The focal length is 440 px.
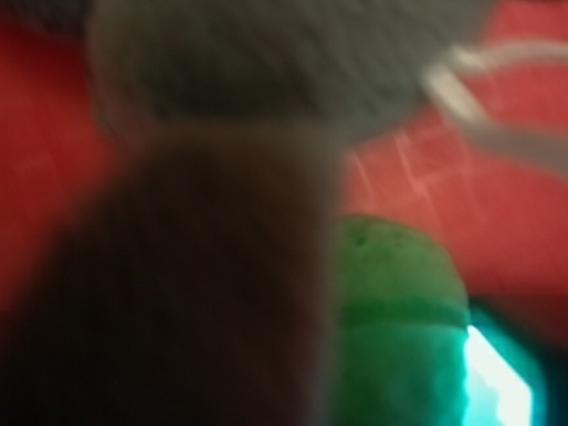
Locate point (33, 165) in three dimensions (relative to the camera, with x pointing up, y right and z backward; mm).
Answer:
(7, -39, -67)

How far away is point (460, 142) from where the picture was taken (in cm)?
6.7

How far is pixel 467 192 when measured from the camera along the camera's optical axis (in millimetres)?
68

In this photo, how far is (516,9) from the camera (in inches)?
2.57

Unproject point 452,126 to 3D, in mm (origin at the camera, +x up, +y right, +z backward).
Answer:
(14, 27, -67)

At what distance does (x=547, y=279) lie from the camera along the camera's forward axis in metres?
0.069

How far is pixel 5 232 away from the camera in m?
0.068

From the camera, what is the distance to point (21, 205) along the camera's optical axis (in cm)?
6.8

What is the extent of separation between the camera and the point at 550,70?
66 mm

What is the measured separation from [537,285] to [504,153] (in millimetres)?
23

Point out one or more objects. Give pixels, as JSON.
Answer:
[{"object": "ball", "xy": [399, 387]}]

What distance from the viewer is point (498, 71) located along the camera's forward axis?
6.6cm
